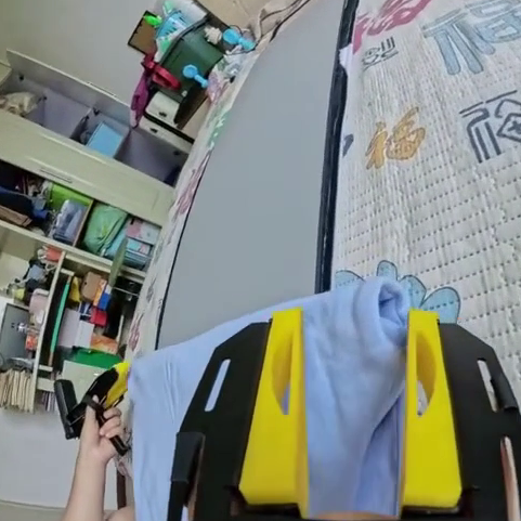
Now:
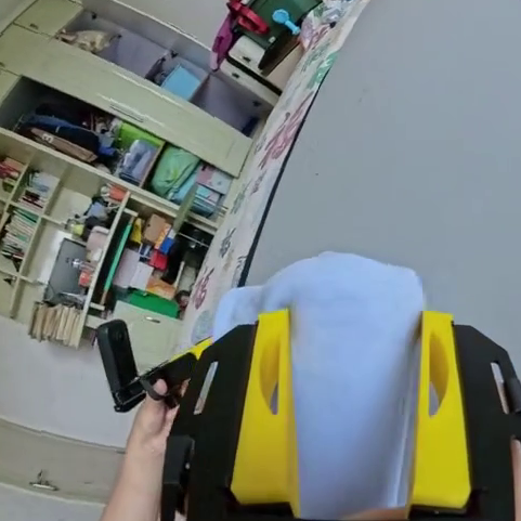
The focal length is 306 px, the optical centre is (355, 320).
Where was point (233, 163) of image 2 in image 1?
[159, 213]
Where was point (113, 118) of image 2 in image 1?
[43, 180]
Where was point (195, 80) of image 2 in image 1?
[118, 137]
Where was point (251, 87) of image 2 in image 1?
[169, 140]
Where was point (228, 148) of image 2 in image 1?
[153, 200]
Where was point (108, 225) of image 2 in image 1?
[48, 287]
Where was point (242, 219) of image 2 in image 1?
[160, 267]
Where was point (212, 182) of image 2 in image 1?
[142, 234]
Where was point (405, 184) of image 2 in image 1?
[245, 230]
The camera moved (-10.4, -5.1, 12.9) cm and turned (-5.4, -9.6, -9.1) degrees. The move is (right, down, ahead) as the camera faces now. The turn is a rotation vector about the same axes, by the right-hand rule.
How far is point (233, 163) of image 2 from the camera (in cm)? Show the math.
In image 1: (159, 213)
Lens distortion: too large to triangulate
Depth by eye ≈ 239.6 cm
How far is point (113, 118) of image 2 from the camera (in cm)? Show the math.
In image 1: (43, 180)
Lens distortion: too large to triangulate
Depth by eye ≈ 171.0 cm
